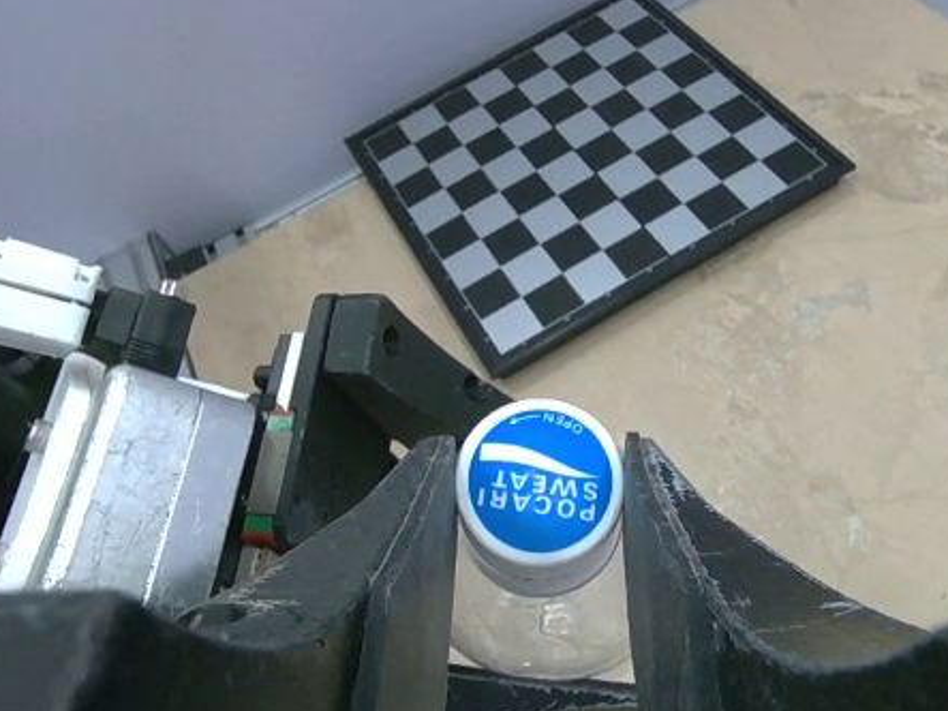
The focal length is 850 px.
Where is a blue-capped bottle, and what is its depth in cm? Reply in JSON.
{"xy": [548, 482], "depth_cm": 13.2}
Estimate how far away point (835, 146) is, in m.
0.669
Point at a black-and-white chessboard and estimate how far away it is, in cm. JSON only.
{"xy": [606, 155], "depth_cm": 68.5}
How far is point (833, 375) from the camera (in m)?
0.563
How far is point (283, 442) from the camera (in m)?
0.188
